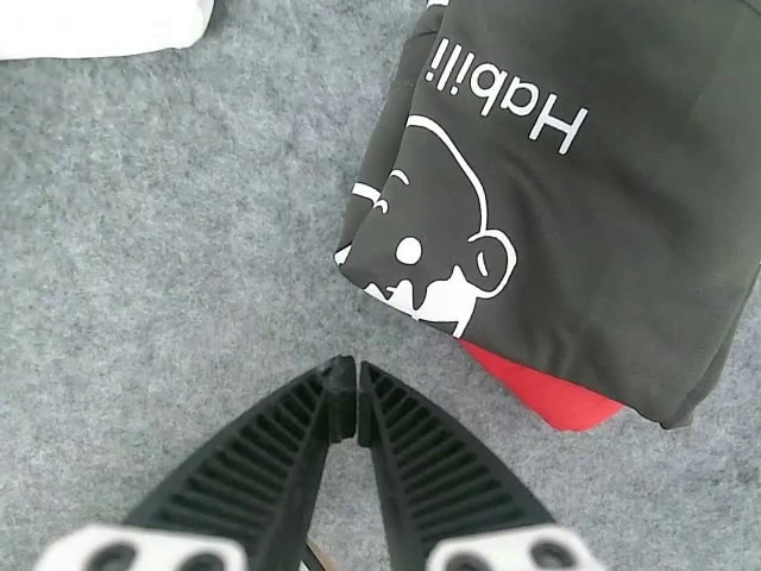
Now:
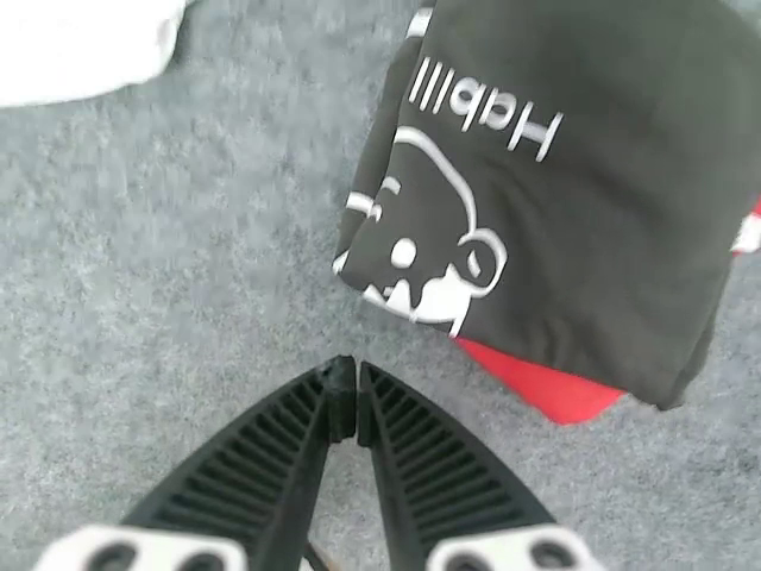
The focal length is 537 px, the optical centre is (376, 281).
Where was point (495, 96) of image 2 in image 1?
[517, 83]
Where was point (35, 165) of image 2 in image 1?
[25, 136]
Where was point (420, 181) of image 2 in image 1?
[431, 171]
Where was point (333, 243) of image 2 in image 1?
[336, 231]
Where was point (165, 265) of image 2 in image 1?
[161, 248]
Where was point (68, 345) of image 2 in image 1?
[59, 326]
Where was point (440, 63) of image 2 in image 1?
[461, 42]
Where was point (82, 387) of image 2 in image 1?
[74, 369]
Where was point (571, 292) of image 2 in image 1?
[583, 300]
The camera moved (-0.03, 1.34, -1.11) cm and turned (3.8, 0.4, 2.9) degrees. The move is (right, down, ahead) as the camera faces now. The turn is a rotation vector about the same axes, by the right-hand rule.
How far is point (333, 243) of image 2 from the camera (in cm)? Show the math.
Match in image 1: (336, 231)
Lens distortion: small
Without the rotation = (336, 231) rotated by (-3.8, -0.4, -2.9) degrees = (331, 269)
Shift in y = 269 - 243 = 26 px
Pixels from centre = 269 - 281 = -12 px
Depth = (focal length * move down - pixels from centre * move ahead) / shift = (537 * 1.34 - (-12) * (-1.11)) / 26 = (719.58 - 13.32) / 26 = 706.26 / 26 = 27.2 cm
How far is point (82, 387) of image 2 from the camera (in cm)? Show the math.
Match in image 1: (74, 369)
Lens distortion: small
Without the rotation = (74, 369) rotated by (-3.8, -0.4, -2.9) degrees = (71, 422)
Shift in y = 422 - 387 = 35 px
Pixels from centre = 422 - 281 = 141 px
Depth = (focal length * move down - pixels from centre * move ahead) / shift = (537 * 1.34 - 141 * (-1.11)) / 35 = (719.58 - (-156.51)) / 35 = 876.09 / 35 = 25.0 cm
